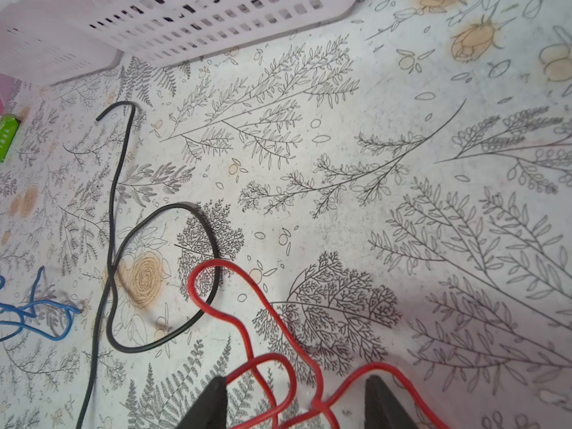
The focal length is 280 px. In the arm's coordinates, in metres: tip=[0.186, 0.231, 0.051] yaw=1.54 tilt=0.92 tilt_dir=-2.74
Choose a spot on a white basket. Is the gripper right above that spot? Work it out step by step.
White basket: pixel (20, 40)
Going straight down, the gripper lands at: (335, 378)
Offset right in the image ~ -0.269 m
Offset up in the image ~ 0.266 m
Image right, in the arm's axes = (cos(yaw), sin(yaw)) = (cos(1.54), sin(1.54)) = (0.031, 1.000)
Image up, in the arm's axes = (-sin(yaw), cos(yaw)) = (-1.000, 0.031)
Move = offset right * image right + offset up * image up = -0.269 * (0.031, 1.000) + 0.266 * (-1.000, 0.031) = (-0.274, -0.261) m
Target = tip + move = (0.186, 0.231) + (-0.274, -0.261) = (-0.088, -0.030) m
Length of the move = sqrt((-0.274)**2 + (-0.261)**2) = 0.378 m
Lined up (within 0.02 m)? 0.378 >= 0.02, so no
